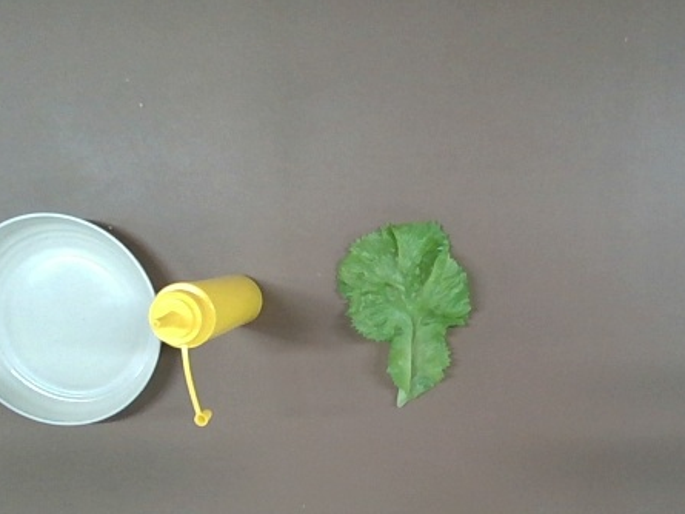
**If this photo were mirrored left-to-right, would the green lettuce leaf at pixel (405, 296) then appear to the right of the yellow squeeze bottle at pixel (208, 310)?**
No.

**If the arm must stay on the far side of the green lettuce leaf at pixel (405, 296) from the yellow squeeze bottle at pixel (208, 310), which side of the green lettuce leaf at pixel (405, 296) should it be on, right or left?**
Right.

